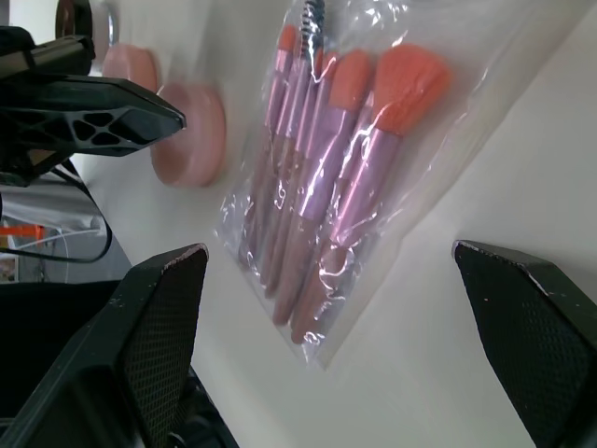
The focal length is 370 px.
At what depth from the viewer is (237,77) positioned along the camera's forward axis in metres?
0.168

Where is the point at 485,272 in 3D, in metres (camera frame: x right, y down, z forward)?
(0.044, 0.012, 0.086)

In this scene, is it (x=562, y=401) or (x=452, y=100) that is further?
(x=452, y=100)

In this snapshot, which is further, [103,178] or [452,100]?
[103,178]

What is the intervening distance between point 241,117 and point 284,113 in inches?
1.25

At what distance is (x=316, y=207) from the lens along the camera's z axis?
13.1cm

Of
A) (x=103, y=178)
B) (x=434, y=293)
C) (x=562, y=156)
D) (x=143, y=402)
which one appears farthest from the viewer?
(x=103, y=178)

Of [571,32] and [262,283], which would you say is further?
[262,283]

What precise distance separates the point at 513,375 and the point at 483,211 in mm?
40

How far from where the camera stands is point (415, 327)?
111 millimetres

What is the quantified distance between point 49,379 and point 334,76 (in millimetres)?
110

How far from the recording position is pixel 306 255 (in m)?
0.137

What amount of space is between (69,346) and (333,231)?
0.280 ft

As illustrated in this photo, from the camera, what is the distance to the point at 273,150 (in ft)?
0.492

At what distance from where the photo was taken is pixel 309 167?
0.440 ft

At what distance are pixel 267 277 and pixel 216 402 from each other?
3.64 inches

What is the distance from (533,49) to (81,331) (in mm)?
111

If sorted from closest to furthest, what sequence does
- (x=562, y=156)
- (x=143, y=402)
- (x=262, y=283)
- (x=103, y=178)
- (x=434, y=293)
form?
(x=143, y=402)
(x=562, y=156)
(x=434, y=293)
(x=262, y=283)
(x=103, y=178)

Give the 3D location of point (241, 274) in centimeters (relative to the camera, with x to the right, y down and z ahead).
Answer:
(-2.8, 2.6, 17.4)

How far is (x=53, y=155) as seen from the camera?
0.546 feet

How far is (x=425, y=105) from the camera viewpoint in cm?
9.6

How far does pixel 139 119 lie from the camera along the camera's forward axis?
0.472 ft

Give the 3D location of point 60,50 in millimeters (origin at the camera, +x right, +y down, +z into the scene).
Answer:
(-109, -77, 165)
